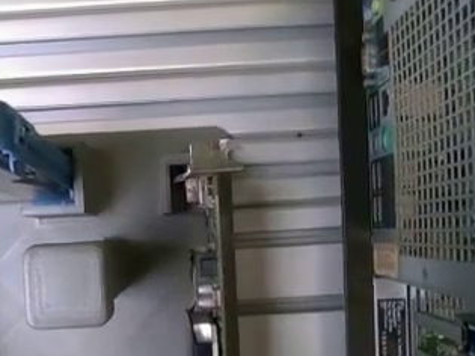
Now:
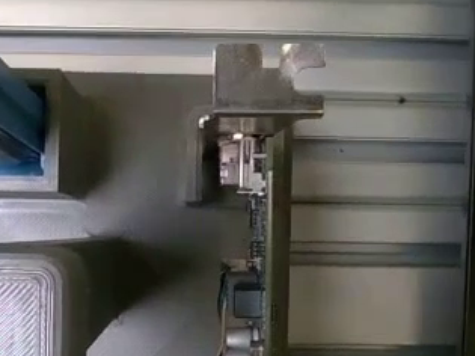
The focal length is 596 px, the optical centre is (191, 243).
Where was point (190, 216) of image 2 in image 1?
[167, 221]
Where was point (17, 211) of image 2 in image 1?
[55, 226]
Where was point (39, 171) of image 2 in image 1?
[70, 200]
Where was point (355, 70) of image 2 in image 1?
[267, 118]
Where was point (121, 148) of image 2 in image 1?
[119, 180]
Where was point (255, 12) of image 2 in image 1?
[199, 85]
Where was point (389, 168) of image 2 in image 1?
[294, 180]
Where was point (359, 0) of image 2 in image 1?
[267, 72]
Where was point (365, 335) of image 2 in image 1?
[287, 290]
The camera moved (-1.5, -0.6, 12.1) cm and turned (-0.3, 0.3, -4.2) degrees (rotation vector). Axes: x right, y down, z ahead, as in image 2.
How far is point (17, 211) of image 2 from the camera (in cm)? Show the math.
Match in image 1: (55, 226)
Lens distortion: small
Corrected for the turn = (55, 226) rotated by (0.3, -0.3, 4.2) degrees = (53, 213)
Disparity in x = 53 − 17 = 36 px
Pixels from centre = 53 − 191 = -138 px
Depth = (focal length × move right − pixels from centre × move ahead) ÷ disparity = (596 × (-1.5) − (-138) × 12.1) ÷ 36 = (-894 − (-1669.8)) ÷ 36 = 775.8 ÷ 36 = 21.5 cm
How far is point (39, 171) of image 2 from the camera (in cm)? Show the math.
Match in image 1: (70, 200)
Lens distortion: small
Corrected for the turn = (70, 200) rotated by (0.3, -0.3, 4.2) degrees = (70, 188)
Disparity in x = 70 − 39 = 31 px
Pixels from centre = 70 − 191 = -121 px
Depth = (focal length × move right − pixels from centre × move ahead) ÷ disparity = (596 × (-1.5) − (-121) × 12.1) ÷ 31 = (-894 − (-1464.1)) ÷ 31 = 570.1 ÷ 31 = 18.4 cm
